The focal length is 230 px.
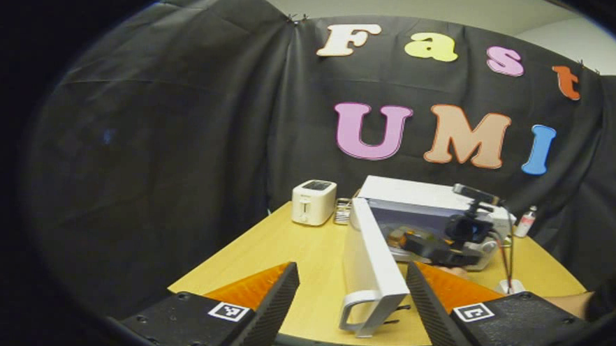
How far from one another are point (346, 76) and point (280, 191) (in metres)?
0.649

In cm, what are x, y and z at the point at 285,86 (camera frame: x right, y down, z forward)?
(-11.6, -43.0, 91.1)

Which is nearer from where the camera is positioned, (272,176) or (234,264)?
(234,264)

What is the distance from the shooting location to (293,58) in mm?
866

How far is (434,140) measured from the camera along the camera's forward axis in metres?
0.752

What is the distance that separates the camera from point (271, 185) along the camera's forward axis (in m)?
1.051

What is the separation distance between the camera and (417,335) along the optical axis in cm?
28.2

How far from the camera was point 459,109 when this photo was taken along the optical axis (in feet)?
2.226

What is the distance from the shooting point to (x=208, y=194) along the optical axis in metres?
0.804

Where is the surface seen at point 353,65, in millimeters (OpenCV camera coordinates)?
(160, -495, 790)

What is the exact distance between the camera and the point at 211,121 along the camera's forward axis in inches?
29.72

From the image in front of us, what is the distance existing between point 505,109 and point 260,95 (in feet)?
3.393

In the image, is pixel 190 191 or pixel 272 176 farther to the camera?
pixel 272 176

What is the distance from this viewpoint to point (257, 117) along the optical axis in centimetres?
92.3

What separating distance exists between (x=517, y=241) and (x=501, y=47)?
3.239 ft

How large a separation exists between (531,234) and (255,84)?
1448mm

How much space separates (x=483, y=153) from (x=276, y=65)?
984 mm

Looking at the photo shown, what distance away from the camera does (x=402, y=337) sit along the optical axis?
0.944ft

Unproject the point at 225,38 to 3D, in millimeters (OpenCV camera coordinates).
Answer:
(-352, -577, 663)

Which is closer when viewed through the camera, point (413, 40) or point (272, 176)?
point (413, 40)

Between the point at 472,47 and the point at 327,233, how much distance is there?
104.1 centimetres
